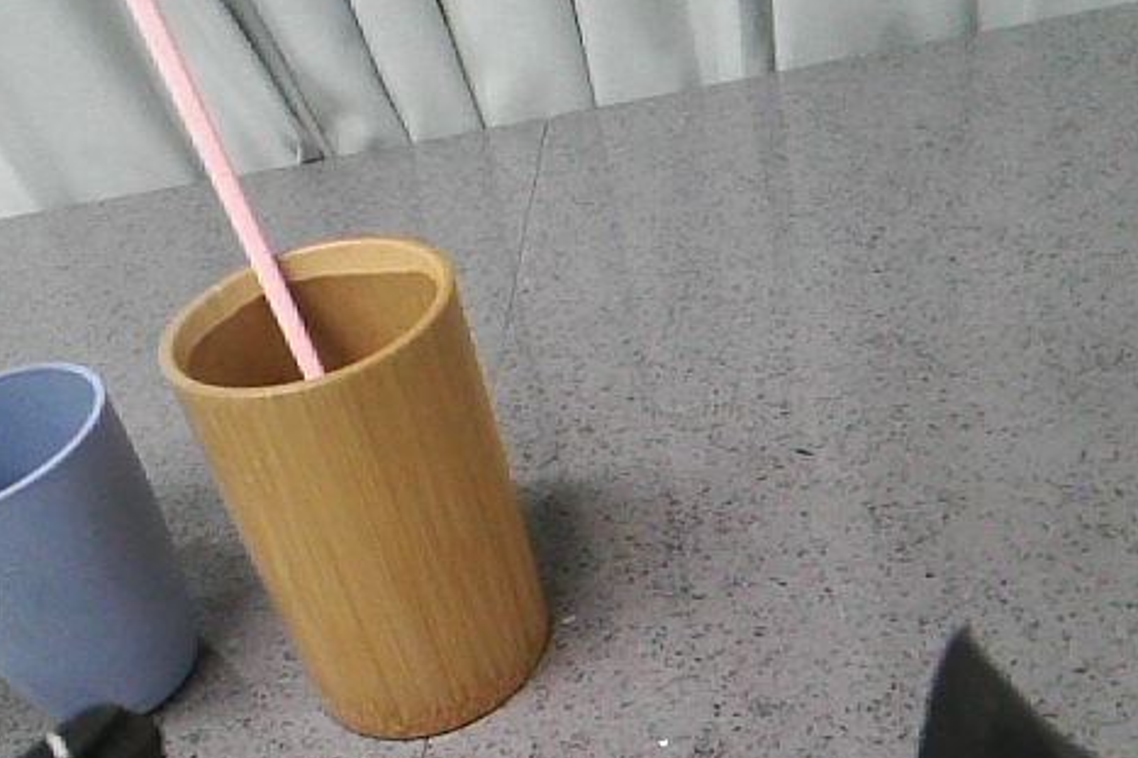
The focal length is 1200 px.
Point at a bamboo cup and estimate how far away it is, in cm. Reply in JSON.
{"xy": [361, 476], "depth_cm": 30.8}
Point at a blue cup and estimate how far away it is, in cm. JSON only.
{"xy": [10, 500], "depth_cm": 33.4}
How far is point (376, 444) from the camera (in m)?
0.305
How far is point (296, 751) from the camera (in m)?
0.376
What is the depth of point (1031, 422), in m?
0.417
